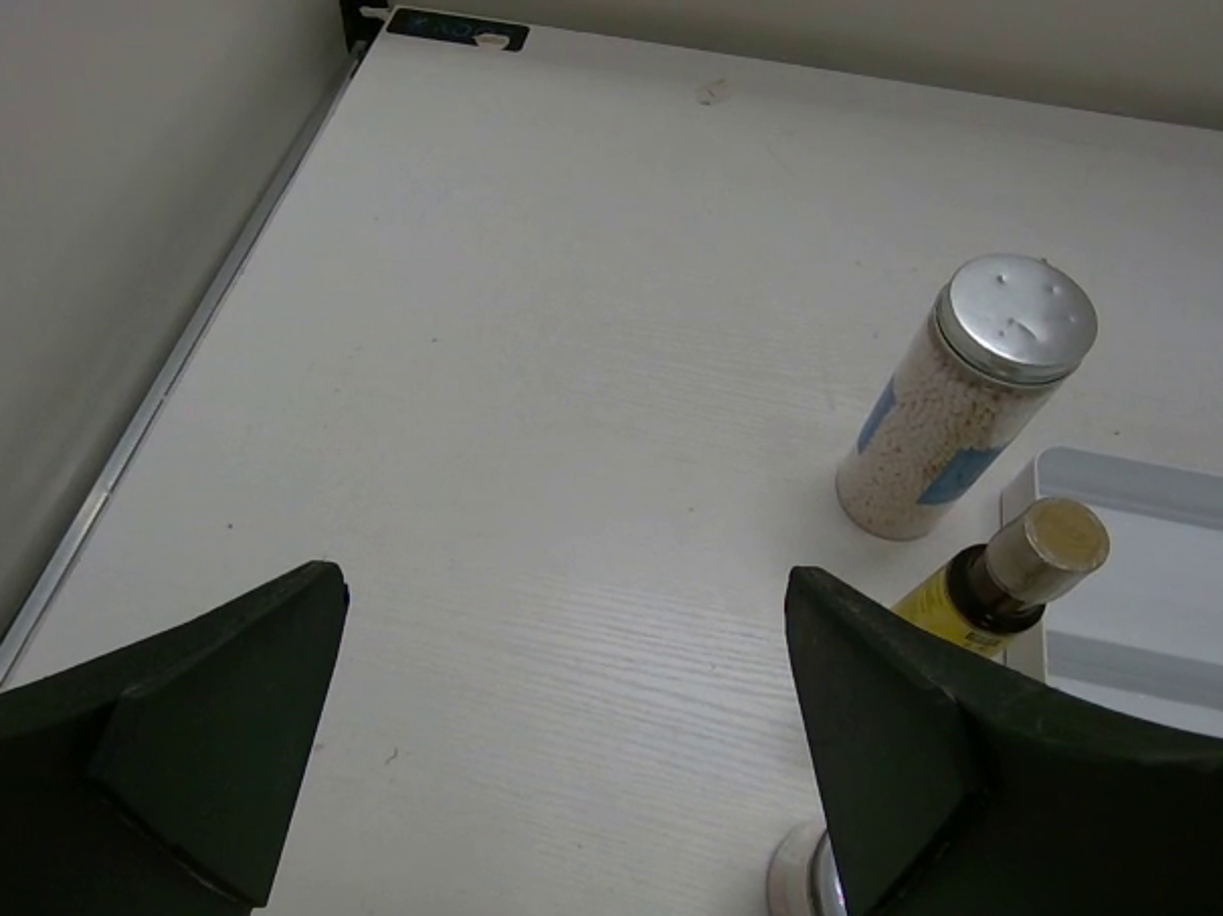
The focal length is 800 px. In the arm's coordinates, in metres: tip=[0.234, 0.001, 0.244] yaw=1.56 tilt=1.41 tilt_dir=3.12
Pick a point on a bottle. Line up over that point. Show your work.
Bottle: pixel (989, 595)
Going straight down, the gripper lands at: (551, 794)
Offset right in the picture: about 0.154 m
Offset up in the picture: about 0.051 m
Picture right, in the arm's axes = (cos(yaw), sin(yaw)) = (cos(1.56), sin(1.56)) = (0.011, 1.000)
Picture up, in the arm's axes = (-sin(yaw), cos(yaw)) = (-1.000, 0.011)
Move = offset right * picture right + offset up * picture up = 0.154 * (0.011, 1.000) + 0.051 * (-1.000, 0.011) = (-0.049, 0.155) m
New position = tip + move = (0.234, 0.001) + (-0.049, 0.155) = (0.185, 0.156) m
Length of the move = sqrt((-0.049)^2 + 0.155^2) = 0.163 m
Lined up already (within 0.02 m)? 0.163 >= 0.02, so no
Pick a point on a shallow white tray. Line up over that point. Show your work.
Shallow white tray: pixel (1151, 642)
Going straight down, the gripper lands at: (551, 794)
Offset right in the picture: about 0.295 m
Offset up in the picture: about 0.073 m
Picture right, in the arm's axes = (cos(yaw), sin(yaw)) = (cos(1.56), sin(1.56)) = (0.011, 1.000)
Picture up, in the arm's axes = (-sin(yaw), cos(yaw)) = (-1.000, 0.011)
Move = offset right * picture right + offset up * picture up = 0.295 * (0.011, 1.000) + 0.073 * (-1.000, 0.011) = (-0.070, 0.296) m
New position = tip + move = (0.234, 0.001) + (-0.070, 0.296) = (0.164, 0.297) m
Length of the move = sqrt((-0.070)^2 + 0.296^2) = 0.304 m
Lined up already (within 0.02 m)? 0.304 >= 0.02, so no
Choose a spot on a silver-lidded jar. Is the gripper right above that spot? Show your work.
Silver-lidded jar: pixel (1011, 324)
Going straight down, the gripper lands at: (551, 794)
Offset right in the picture: about 0.169 m
Offset up in the picture: about 0.147 m
Picture right, in the arm's axes = (cos(yaw), sin(yaw)) = (cos(1.56), sin(1.56)) = (0.011, 1.000)
Picture up, in the arm's axes = (-sin(yaw), cos(yaw)) = (-1.000, 0.011)
Move = offset right * picture right + offset up * picture up = 0.169 * (0.011, 1.000) + 0.147 * (-1.000, 0.011) = (-0.145, 0.171) m
New position = tip + move = (0.234, 0.001) + (-0.145, 0.171) = (0.089, 0.172) m
Length of the move = sqrt((-0.145)^2 + 0.171^2) = 0.224 m
Lined up (within 0.02 m)? 0.224 >= 0.02, so no
